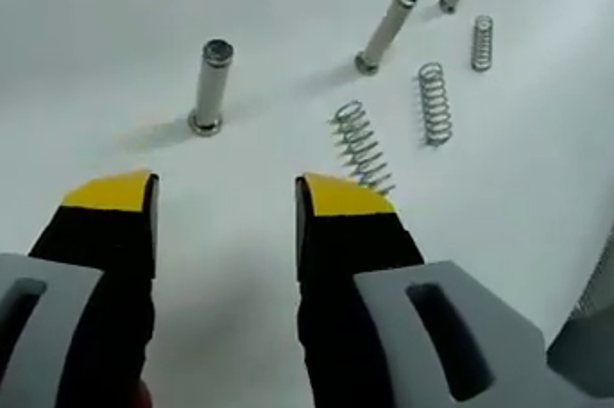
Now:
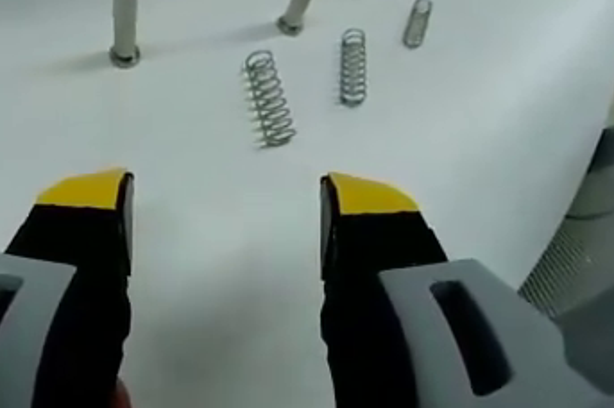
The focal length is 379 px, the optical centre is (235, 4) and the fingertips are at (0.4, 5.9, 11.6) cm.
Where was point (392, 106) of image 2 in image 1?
[474, 141]
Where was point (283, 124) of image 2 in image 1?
[382, 177]
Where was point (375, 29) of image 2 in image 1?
[446, 57]
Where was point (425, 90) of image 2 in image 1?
[499, 117]
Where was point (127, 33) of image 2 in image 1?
[212, 102]
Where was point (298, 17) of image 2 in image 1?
[377, 57]
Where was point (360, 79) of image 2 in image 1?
[443, 116]
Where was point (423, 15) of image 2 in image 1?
[485, 33]
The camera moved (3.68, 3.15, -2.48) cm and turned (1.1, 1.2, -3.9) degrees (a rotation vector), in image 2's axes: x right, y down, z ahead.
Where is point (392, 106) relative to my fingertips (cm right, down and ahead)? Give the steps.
In image 1: (474, 141)
Lens distortion: too large to triangulate
Depth by eye ≈ 21.2 cm
Right of the camera ≈ 9.7 cm
Down from the camera ≈ 6.2 cm
From the fingertips = (right, down, depth) - fingertips = (9.7, 6.2, 21.2) - (0.4, 5.9, 11.6) = (9.3, 0.3, 9.6) cm
Between the fingers? no
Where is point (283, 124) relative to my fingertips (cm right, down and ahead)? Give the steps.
In image 1: (382, 177)
Lens distortion: too large to triangulate
Depth by eye ≈ 19.1 cm
Right of the camera ≈ 2.6 cm
Down from the camera ≈ 6.3 cm
From the fingertips = (right, down, depth) - fingertips = (2.6, 6.3, 19.1) - (0.4, 5.9, 11.6) = (2.2, 0.4, 7.5) cm
Between the fingers? no
